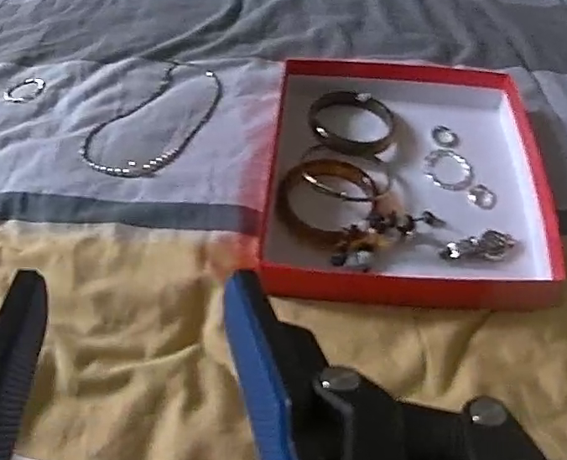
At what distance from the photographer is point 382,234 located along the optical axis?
358 millimetres

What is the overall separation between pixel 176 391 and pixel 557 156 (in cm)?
36.1

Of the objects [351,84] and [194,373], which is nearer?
[194,373]

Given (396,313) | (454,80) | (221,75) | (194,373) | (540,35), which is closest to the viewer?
(194,373)

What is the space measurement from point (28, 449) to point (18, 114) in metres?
0.309

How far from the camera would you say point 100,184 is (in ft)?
1.224

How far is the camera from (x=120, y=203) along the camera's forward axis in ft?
1.189

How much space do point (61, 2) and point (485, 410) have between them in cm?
64.1

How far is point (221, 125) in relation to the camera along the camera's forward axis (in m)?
0.424

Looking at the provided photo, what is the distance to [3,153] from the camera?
387 mm

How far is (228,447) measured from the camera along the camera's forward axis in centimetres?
26.3

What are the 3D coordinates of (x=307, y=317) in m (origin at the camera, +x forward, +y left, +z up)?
(0.320, -0.016, -0.054)

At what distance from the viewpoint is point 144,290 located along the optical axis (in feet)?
1.042

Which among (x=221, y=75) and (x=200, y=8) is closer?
(x=221, y=75)

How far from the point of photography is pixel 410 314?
0.323 metres

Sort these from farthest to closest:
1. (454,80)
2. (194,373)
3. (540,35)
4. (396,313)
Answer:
(540,35)
(454,80)
(396,313)
(194,373)

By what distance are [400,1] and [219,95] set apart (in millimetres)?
275

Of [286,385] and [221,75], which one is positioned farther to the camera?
[221,75]

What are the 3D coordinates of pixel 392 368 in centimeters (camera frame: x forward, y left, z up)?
(29.8, -6.8, -8.3)

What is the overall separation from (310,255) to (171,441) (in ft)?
0.491

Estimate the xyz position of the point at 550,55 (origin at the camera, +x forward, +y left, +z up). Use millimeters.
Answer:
(503, -315, 173)

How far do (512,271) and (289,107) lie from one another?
0.227 m

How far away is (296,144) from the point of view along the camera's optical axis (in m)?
0.404
